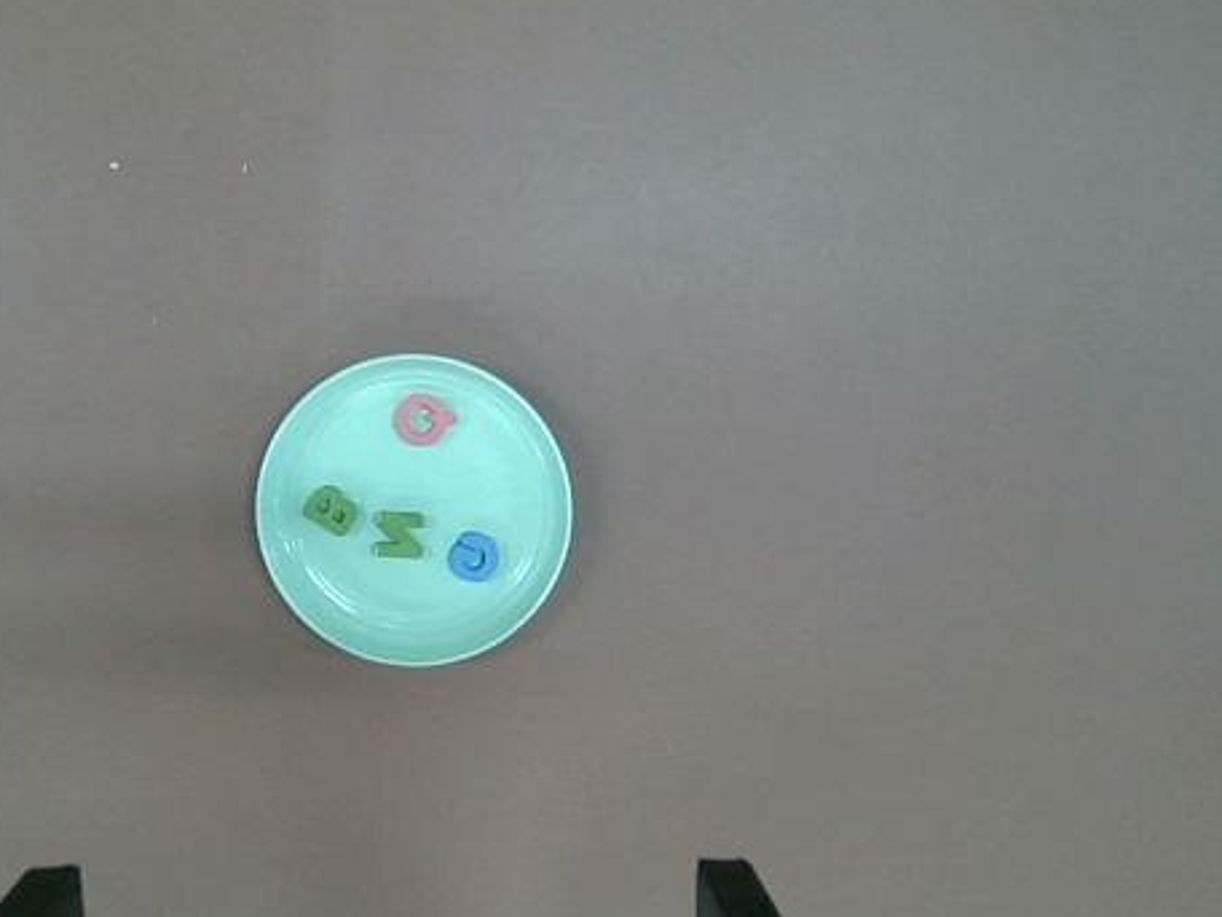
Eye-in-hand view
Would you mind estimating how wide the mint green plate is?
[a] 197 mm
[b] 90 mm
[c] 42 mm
[a]
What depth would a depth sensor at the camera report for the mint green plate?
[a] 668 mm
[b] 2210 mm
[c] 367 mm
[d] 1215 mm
[a]
